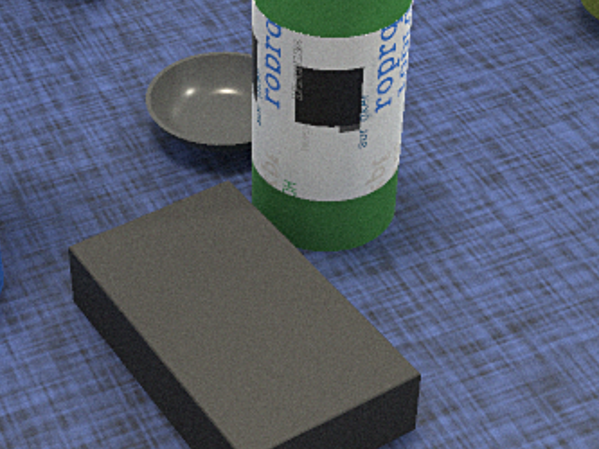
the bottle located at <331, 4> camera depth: 32.1 in
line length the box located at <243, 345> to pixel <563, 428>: 6.9 in
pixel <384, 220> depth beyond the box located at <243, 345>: 5.0 in
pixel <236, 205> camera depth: 35.2 in
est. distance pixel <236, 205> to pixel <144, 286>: 3.3 in
